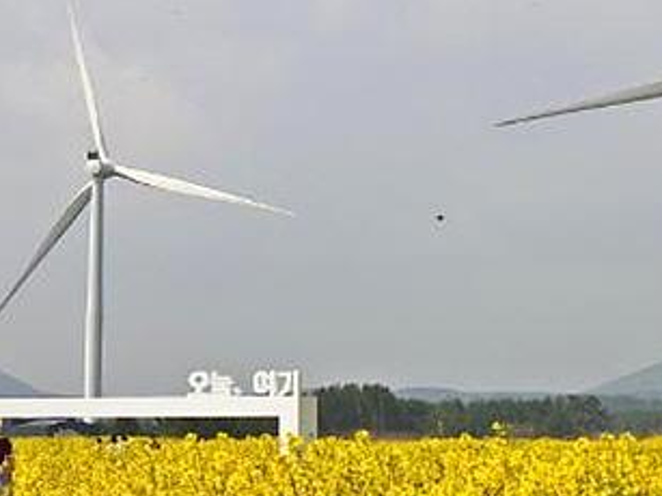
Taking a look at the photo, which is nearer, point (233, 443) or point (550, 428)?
point (233, 443)

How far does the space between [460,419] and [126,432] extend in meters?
9.38

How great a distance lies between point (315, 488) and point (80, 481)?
3936mm

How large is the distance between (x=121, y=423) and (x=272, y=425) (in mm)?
6555

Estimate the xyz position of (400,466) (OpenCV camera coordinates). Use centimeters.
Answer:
(58, 186, 1472)

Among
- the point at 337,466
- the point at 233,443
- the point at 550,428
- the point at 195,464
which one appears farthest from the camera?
the point at 550,428

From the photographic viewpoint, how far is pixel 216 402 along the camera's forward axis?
43.4 meters

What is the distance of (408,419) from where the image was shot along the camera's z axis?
7175cm

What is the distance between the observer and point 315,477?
13103 mm

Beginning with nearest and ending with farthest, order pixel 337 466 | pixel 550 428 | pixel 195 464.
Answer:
1. pixel 337 466
2. pixel 195 464
3. pixel 550 428

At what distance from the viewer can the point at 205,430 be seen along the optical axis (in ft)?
158

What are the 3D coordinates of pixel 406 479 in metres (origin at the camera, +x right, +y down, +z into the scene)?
(0.60, 1.84, 13.76)

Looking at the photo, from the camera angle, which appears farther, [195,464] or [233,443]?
[233,443]

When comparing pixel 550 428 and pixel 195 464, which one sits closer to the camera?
pixel 195 464

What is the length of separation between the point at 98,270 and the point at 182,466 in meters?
34.2

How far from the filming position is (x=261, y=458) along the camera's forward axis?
49.3 feet

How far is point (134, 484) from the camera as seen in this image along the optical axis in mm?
14158

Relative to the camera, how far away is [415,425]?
231 feet

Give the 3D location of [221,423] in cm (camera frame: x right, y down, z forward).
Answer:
(-309, 495, 4917)

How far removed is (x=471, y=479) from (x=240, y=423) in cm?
3562

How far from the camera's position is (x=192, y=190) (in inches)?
1898

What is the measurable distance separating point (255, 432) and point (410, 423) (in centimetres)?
2570

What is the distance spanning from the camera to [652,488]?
12.2 m
